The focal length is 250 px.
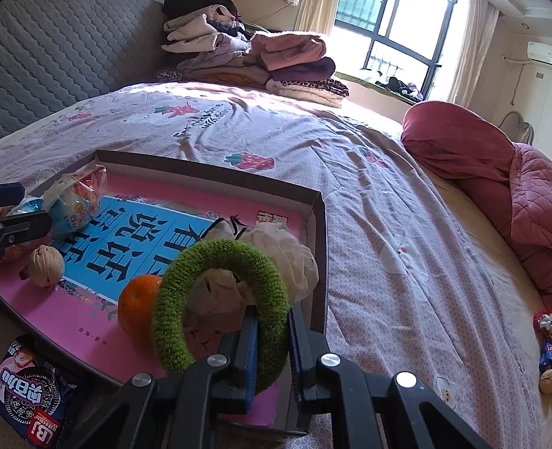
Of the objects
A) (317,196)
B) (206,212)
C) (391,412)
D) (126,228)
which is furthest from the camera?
(317,196)

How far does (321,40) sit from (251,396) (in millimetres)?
1260

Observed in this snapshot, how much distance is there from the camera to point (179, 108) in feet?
1.698

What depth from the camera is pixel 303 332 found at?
88 millimetres

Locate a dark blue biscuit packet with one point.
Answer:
(32,402)

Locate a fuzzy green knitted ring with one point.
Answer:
(213,253)

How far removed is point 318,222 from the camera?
22.8 centimetres

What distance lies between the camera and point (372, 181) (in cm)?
38.8

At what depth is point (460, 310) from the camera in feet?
0.606

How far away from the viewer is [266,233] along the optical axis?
0.469ft

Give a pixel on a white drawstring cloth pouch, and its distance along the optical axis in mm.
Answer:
(289, 249), 138 mm

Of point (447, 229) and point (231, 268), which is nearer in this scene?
point (231, 268)

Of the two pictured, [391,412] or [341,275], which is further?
[341,275]

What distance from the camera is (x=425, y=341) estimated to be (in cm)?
15.1

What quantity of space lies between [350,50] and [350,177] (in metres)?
3.204

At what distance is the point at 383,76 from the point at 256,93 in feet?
8.039

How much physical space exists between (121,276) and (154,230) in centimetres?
5.8

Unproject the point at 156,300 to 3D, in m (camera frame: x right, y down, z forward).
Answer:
(-0.055, 0.034, 0.100)

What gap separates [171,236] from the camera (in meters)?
0.199

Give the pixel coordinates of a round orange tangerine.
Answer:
(139, 308)

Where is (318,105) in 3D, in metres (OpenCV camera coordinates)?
(0.180, -0.515, 0.966)
